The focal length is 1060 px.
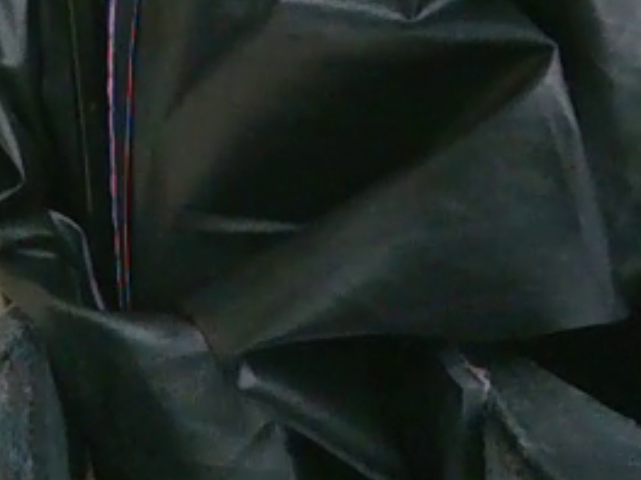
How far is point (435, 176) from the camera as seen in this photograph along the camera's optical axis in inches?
3.97

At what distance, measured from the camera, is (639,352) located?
11.3 cm

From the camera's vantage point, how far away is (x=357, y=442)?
0.11 metres

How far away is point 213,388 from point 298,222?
20mm

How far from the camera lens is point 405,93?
10.3 cm

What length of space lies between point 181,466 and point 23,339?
0.02 metres

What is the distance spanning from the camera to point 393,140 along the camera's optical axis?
10.5 centimetres

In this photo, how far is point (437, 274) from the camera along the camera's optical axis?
102 millimetres

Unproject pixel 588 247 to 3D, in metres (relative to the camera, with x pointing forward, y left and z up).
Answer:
(0.101, -0.025, -0.001)

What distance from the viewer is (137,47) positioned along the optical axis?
118 millimetres

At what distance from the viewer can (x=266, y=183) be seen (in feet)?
0.36

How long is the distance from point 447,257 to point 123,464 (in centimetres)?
4.6

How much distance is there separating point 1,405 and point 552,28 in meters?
0.06

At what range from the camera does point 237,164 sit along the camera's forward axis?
0.360ft

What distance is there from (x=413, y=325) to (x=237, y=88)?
0.03 m

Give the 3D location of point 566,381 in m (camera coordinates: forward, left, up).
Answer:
(0.113, -0.026, -0.015)

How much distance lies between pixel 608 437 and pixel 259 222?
0.139 feet

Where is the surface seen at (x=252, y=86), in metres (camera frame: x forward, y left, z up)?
(0.107, 0.007, 0.016)
